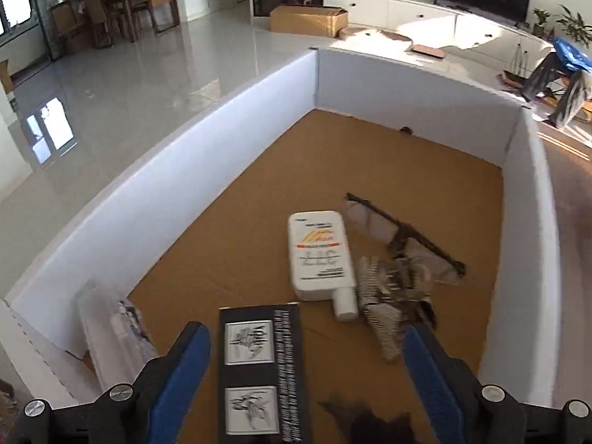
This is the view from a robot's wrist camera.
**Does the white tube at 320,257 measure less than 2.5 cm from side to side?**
no

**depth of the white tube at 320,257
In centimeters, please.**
26 cm

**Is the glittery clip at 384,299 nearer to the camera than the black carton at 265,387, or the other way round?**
the black carton

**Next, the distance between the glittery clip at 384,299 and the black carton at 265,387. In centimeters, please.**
11 cm

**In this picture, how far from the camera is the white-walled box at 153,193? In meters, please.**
0.25 m

